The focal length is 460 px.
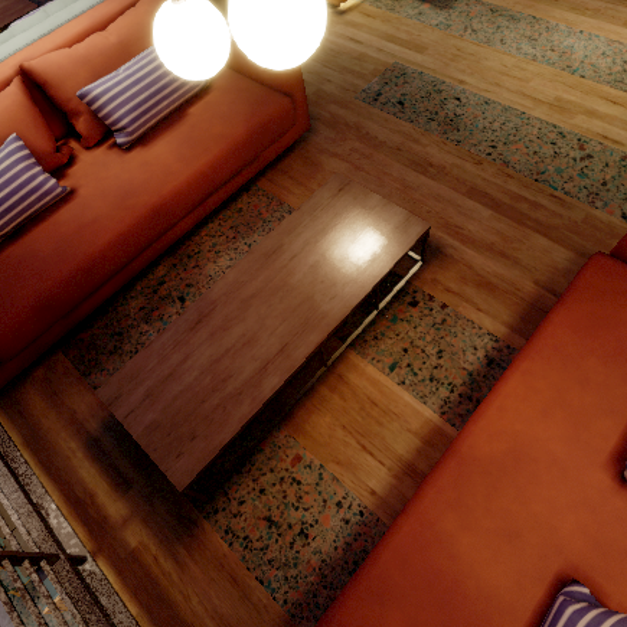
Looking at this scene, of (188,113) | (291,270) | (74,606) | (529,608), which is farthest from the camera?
(188,113)

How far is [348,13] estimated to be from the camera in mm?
3743

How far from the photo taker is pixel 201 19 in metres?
1.09

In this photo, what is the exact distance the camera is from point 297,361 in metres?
1.96

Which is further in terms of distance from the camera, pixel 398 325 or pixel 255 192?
pixel 255 192

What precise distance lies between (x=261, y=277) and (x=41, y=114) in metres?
1.49

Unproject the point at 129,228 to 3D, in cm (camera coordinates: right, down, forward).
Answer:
(-92, -43, 226)

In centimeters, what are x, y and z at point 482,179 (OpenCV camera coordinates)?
(101, -81, 273)

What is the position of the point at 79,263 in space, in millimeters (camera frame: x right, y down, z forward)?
(-1114, -245, 2182)

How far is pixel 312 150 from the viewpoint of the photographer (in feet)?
9.89

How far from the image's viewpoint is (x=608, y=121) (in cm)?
283

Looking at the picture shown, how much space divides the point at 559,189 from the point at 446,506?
2.00m

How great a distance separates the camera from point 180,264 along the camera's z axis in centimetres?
268

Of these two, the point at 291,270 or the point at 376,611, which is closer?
the point at 376,611

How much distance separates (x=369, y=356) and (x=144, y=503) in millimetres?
1217

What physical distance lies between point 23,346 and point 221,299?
3.20 feet

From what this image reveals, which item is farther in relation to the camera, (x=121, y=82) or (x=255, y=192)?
(x=255, y=192)

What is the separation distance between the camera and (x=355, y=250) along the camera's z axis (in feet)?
7.22

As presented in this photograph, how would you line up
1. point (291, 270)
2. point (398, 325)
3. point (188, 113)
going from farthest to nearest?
1. point (188, 113)
2. point (398, 325)
3. point (291, 270)

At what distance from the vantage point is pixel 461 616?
1.37 m

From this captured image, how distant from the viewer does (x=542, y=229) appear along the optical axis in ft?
8.24

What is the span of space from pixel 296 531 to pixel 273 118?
6.90 ft

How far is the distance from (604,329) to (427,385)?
2.50 ft
